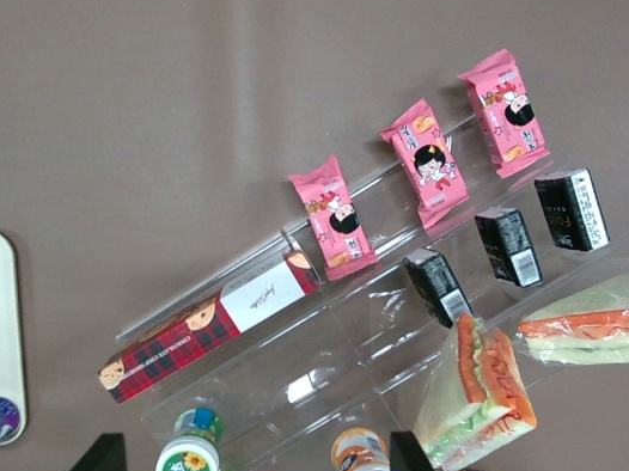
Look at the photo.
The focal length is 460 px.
Because of the pink snack packs, which side of the frame is the risky lane, left or right?
right

If the pink snack packs were knocked directly away from the cup lids, would it slide toward the right or left edge of the picture?
right

Sweeping your eyes across from the right edge, would the cup lids be seen after or before the midpoint?
after

The small black cartons near 514,245 would end up on which side, left or right, if the picture were turned through 180°?
left

